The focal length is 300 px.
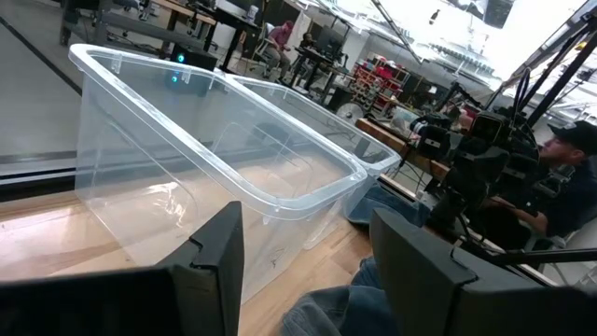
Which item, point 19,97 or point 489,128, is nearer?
point 489,128

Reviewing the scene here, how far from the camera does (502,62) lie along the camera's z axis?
399.3 centimetres

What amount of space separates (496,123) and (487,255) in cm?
33.2

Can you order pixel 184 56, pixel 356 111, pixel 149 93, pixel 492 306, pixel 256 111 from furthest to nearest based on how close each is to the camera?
pixel 356 111, pixel 184 56, pixel 256 111, pixel 149 93, pixel 492 306

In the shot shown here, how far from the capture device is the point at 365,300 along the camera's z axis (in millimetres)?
333

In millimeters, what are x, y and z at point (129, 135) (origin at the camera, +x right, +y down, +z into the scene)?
(-143, -29, 250)

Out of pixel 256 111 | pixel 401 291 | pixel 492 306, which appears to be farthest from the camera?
pixel 256 111

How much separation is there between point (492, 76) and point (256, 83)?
463.4cm

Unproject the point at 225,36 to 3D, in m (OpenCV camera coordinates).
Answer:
(-0.892, -1.584, 3.554)

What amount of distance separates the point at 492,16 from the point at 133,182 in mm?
4878

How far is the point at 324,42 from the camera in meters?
4.216

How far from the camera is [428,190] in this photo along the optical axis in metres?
0.838

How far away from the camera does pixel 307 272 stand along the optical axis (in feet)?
1.239

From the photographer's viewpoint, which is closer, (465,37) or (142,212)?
(142,212)

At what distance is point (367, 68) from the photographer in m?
4.405

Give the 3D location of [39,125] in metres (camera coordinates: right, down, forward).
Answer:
(-1.566, -0.272, 1.791)

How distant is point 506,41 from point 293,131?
473.1 cm

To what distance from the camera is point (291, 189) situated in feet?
1.259

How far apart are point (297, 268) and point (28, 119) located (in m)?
2.197

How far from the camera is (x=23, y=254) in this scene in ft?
0.801

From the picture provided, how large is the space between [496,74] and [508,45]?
36.9cm

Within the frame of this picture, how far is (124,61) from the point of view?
297 mm

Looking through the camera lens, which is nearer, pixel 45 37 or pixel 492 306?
pixel 492 306
